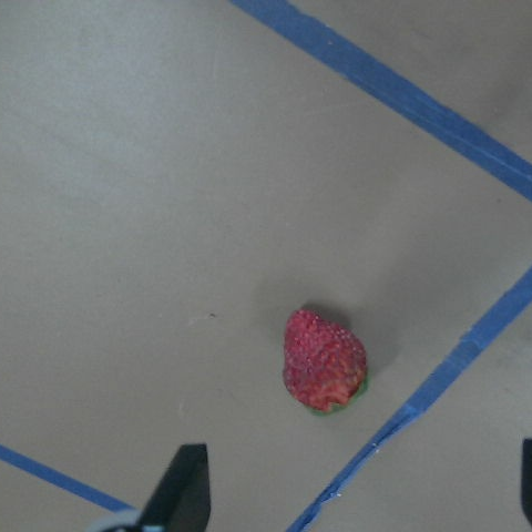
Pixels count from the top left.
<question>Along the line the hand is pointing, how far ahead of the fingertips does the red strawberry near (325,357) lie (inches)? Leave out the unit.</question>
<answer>1</answer>
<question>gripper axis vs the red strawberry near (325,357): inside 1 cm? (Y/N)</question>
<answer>N</answer>
